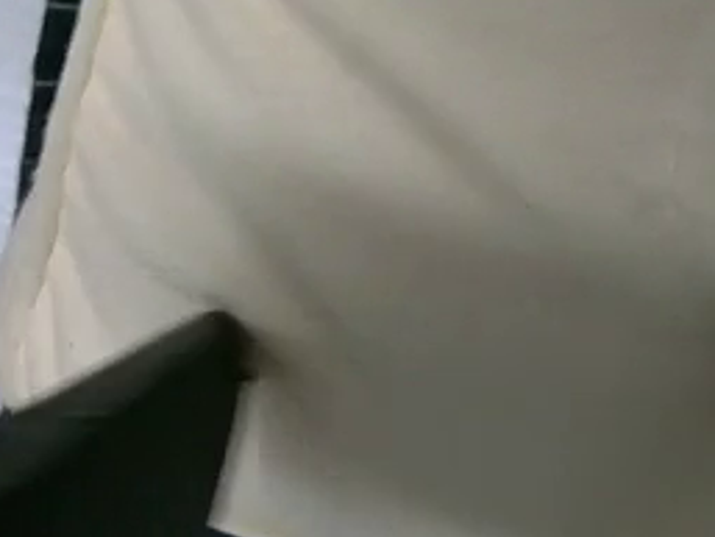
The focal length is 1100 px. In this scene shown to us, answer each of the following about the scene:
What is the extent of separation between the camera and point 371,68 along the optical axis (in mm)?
139

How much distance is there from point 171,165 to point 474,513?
0.068 metres

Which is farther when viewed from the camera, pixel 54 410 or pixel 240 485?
pixel 240 485

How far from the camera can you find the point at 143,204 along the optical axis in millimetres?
155

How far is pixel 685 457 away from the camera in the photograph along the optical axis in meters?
0.155

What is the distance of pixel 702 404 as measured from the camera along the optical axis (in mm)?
151

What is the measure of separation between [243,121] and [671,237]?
2.27 inches

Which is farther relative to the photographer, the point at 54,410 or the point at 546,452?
the point at 546,452

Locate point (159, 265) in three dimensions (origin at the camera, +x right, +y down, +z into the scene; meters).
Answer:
(-0.026, -0.001, 0.158)

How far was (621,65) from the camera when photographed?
0.135m

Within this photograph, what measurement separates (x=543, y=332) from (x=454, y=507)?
0.033 m

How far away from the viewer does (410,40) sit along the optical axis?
0.451 ft

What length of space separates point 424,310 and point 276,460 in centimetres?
3.3

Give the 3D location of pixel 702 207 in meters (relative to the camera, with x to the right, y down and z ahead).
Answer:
(0.045, -0.008, 0.138)

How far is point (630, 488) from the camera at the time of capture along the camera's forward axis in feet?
0.523

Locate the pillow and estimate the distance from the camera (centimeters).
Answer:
[610, 98], 13.6 centimeters

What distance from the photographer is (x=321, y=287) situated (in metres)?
0.153
